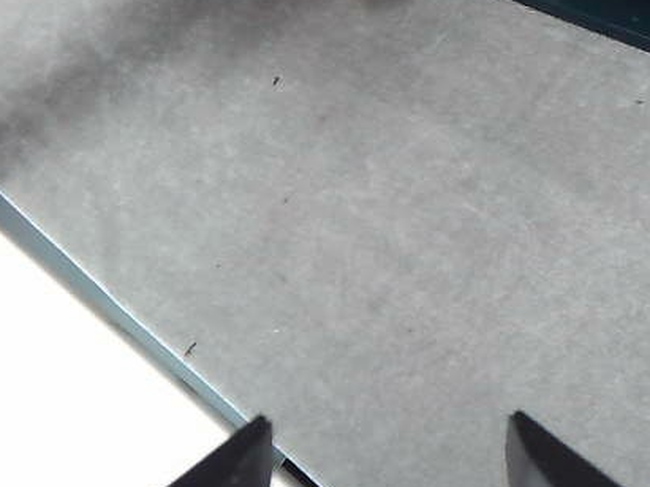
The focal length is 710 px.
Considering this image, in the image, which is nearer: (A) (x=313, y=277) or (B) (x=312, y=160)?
(A) (x=313, y=277)

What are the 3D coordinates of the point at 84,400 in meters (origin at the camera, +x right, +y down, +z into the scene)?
(-0.127, 0.084, 0.390)

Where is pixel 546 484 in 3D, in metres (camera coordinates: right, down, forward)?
(0.030, 0.033, 0.093)

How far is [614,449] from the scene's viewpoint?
0.273 meters

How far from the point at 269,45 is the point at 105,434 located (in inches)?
9.20

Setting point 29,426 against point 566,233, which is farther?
point 29,426

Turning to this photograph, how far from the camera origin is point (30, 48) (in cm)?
51.4

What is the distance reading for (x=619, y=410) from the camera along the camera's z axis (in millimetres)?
277

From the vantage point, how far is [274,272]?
14.51 inches

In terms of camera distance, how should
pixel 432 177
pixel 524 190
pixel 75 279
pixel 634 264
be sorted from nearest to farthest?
pixel 634 264 < pixel 524 190 < pixel 432 177 < pixel 75 279

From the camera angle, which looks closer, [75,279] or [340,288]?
[340,288]

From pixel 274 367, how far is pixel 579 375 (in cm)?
14.5

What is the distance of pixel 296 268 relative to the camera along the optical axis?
0.364 meters

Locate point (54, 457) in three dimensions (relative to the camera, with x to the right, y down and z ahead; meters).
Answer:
(-0.141, 0.112, 0.384)

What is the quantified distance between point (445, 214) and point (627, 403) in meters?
0.119

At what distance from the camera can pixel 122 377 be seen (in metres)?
0.386

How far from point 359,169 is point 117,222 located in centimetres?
15.1

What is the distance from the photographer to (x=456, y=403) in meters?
0.306

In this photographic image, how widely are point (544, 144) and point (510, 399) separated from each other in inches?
4.74

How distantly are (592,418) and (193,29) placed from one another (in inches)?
12.89

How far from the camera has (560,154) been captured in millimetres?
325

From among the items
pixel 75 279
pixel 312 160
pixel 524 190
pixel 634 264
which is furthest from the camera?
pixel 75 279

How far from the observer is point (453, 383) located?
30.9 centimetres
